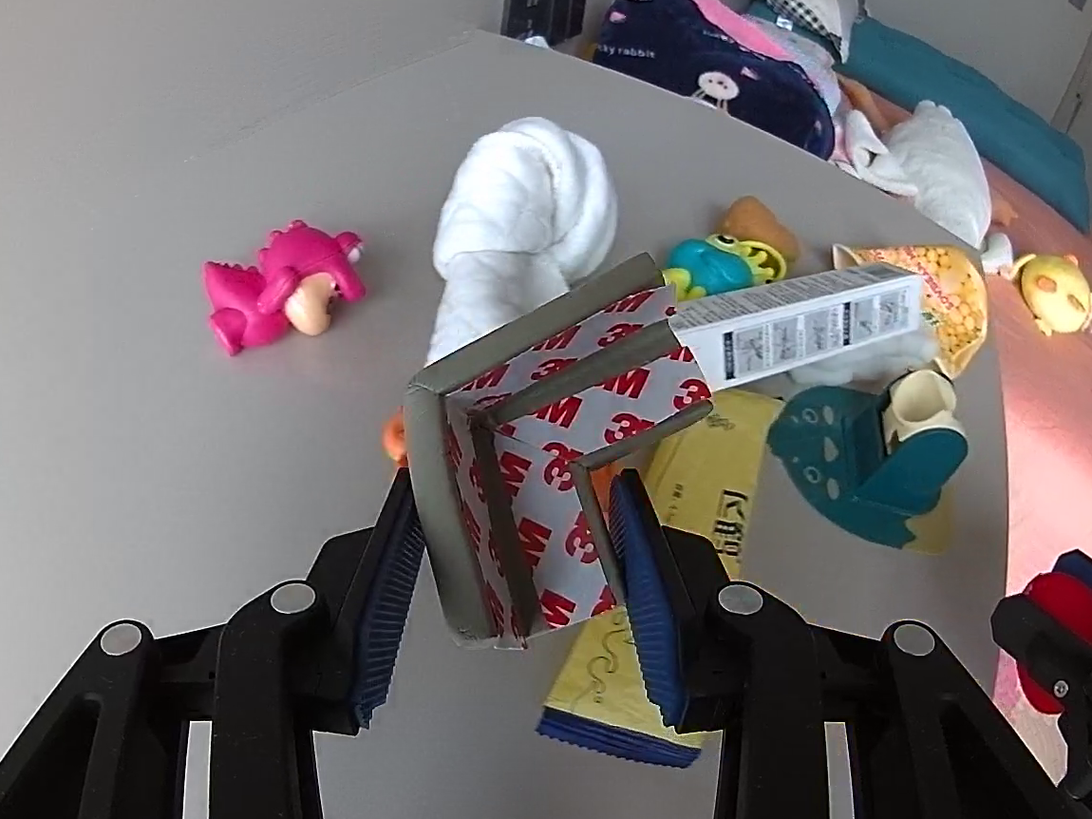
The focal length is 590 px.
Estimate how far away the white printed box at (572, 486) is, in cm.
11.0
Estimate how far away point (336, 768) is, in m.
0.13
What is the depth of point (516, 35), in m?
0.55
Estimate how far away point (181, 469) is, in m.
0.18
